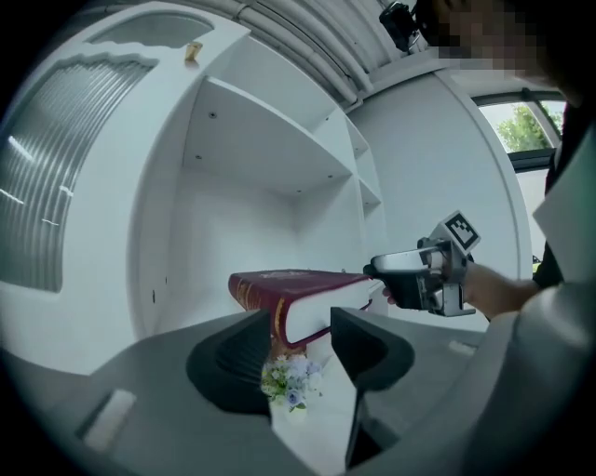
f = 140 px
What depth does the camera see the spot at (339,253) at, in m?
Seen from the camera, the spot at (339,253) lies at a depth of 0.384 meters.
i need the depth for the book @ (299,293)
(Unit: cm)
The camera is separated from the book @ (299,293) by 11.9 centimeters.
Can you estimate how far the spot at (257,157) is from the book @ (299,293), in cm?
The book @ (299,293) and the spot at (257,157) sit about 30.2 centimeters from each other.
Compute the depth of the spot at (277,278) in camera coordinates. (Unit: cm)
In this image, the depth of the spot at (277,278) is roughly 20.5 centimeters.
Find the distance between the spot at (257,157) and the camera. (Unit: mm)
The spot at (257,157) appears at a camera distance of 286 millimeters.
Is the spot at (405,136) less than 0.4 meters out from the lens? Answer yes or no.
no
